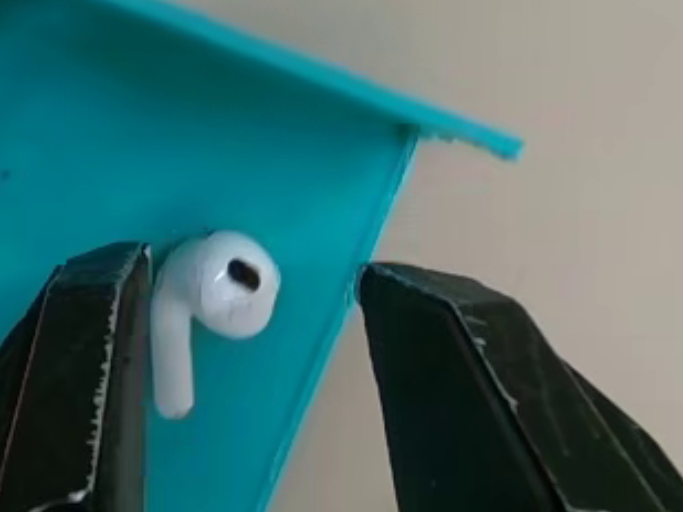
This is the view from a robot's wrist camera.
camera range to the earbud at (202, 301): 11.9 cm.
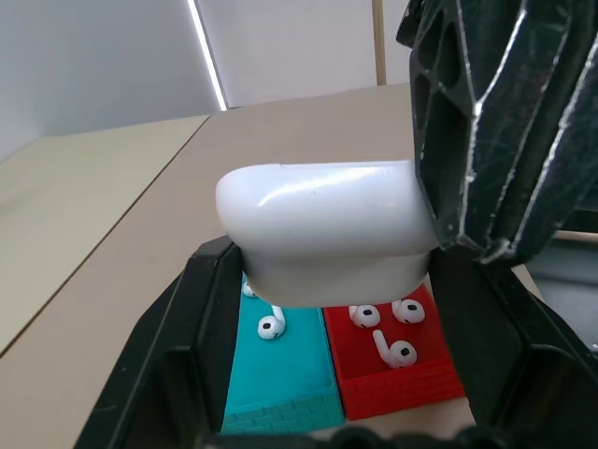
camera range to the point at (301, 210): 7.4 cm.
